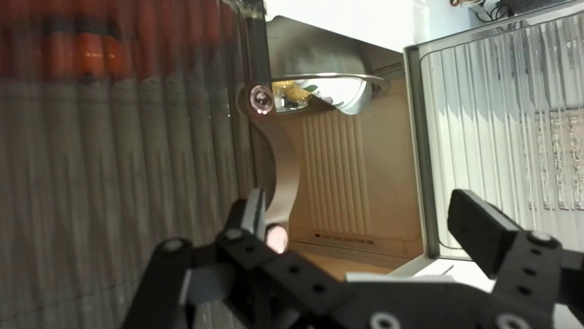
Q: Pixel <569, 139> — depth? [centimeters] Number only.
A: 25.8
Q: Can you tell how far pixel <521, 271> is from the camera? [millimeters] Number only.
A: 92
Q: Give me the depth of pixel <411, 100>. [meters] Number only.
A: 0.318
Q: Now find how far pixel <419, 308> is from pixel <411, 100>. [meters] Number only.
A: 0.264
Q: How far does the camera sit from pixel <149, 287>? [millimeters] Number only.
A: 90
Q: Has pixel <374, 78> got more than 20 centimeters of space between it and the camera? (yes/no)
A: yes
